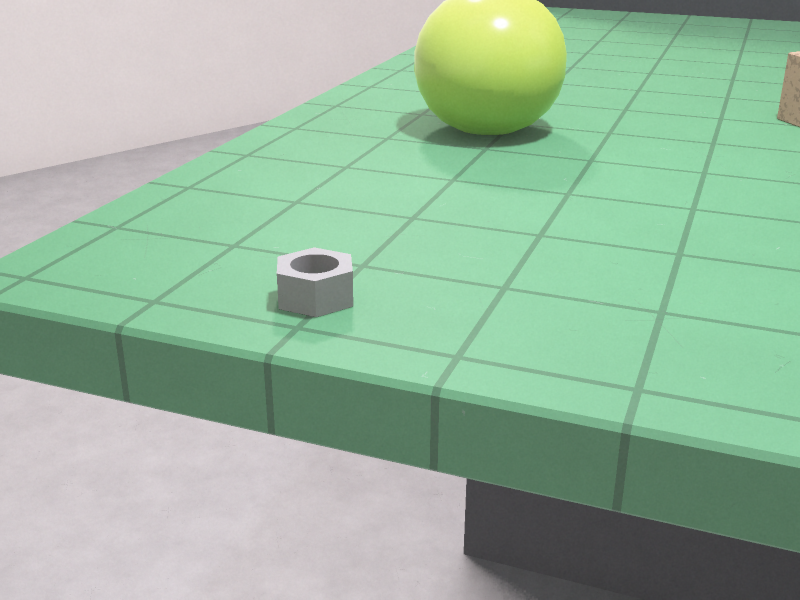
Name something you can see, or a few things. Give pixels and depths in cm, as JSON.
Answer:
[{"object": "nut", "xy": [315, 287], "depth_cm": 31.9}]

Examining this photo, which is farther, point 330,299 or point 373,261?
point 373,261

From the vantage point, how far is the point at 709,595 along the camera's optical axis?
116.1 centimetres

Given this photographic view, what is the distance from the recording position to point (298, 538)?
130.1 cm

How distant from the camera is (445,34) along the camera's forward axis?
0.490m

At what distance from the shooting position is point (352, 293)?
329mm

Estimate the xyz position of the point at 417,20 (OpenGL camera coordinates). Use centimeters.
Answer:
(6.5, 104.2, -358.5)

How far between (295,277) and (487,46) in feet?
0.703

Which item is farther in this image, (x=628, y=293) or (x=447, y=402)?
(x=628, y=293)

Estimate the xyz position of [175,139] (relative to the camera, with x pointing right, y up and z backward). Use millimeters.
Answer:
(-712, 509, -3049)

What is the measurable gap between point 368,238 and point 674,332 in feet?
0.432

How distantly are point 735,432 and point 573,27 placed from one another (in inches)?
25.50

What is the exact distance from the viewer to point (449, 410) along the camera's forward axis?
28.3 centimetres

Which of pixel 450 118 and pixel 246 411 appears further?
pixel 450 118

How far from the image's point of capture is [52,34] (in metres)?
2.679

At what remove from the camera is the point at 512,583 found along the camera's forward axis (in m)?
1.223

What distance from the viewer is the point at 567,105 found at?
0.591 meters

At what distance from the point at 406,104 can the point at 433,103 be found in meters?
0.083
